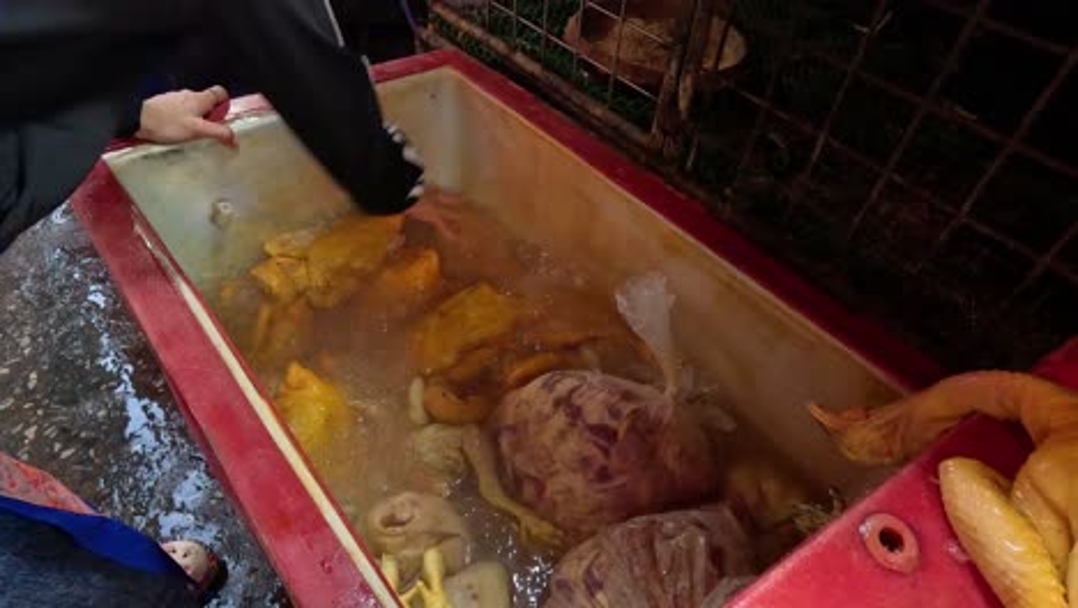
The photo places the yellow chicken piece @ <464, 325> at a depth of 109.6 centimetres.
